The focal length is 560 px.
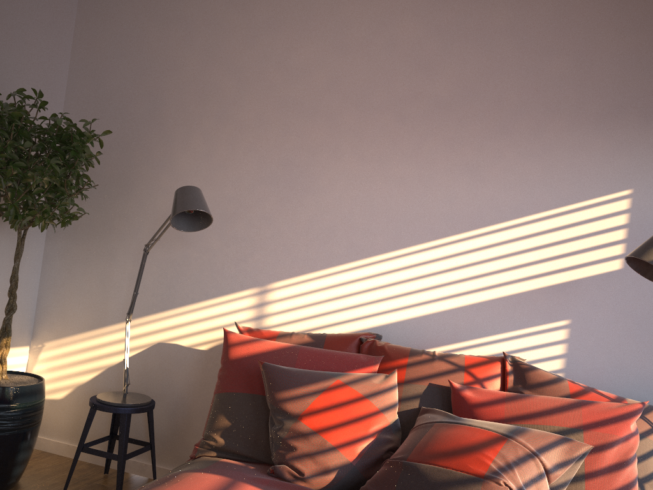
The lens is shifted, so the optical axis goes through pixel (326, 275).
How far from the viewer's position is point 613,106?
268cm

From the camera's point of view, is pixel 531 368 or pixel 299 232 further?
pixel 299 232

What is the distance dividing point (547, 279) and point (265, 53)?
1956 millimetres

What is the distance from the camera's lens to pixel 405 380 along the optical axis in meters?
2.50

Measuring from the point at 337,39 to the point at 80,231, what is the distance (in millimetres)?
1919

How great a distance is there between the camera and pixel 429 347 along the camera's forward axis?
113 inches

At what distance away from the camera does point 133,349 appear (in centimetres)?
334

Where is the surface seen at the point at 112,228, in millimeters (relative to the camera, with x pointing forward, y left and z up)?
(3416, 1294, 286)

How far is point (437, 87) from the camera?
291 centimetres

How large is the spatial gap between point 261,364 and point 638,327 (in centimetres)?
174

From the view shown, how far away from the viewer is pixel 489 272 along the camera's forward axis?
2.80 metres

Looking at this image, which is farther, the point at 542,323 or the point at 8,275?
the point at 8,275

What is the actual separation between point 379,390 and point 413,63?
172 centimetres

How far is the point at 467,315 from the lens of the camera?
2817 millimetres

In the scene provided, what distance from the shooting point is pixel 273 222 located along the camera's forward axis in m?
3.13

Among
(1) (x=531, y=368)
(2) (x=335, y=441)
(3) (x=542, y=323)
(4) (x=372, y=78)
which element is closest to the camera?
(2) (x=335, y=441)

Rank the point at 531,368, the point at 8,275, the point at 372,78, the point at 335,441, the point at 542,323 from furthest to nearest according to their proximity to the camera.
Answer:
1. the point at 8,275
2. the point at 372,78
3. the point at 542,323
4. the point at 531,368
5. the point at 335,441

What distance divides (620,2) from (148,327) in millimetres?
2996

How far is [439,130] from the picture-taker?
2.90m

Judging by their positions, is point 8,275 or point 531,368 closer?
point 531,368

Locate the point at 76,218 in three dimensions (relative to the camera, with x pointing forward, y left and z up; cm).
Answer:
(288, 127, 29)

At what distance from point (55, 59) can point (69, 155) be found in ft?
3.26

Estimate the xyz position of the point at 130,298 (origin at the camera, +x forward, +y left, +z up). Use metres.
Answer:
(3.36, 1.17, -0.14)
